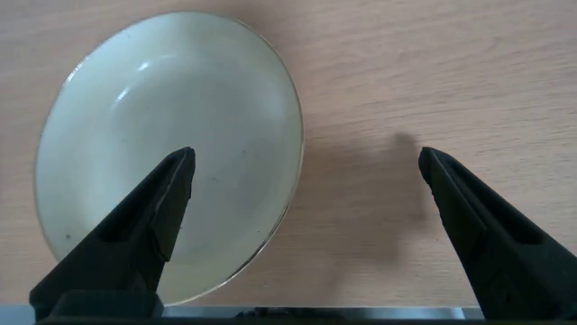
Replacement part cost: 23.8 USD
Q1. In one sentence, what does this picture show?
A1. It shows an empty, pale round dish on a wooden surface, seen between two black gripper fingers.

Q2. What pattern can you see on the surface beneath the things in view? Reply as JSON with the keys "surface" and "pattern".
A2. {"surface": "light brown tabletop", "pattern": "wood grain"}

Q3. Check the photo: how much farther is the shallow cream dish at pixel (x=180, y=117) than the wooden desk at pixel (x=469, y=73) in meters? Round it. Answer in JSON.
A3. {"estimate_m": 0.04}

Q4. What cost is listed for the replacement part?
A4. 23.8 USD

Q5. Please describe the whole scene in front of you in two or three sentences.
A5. A pale, glossy round dish sits empty on a light brown wooden surface. My two black gripper fingers reach in from the lower left and lower right, with the left one overlapping the dish. The rest of the surface in view is bare apart from a soft shadow.

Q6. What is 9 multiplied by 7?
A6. 63

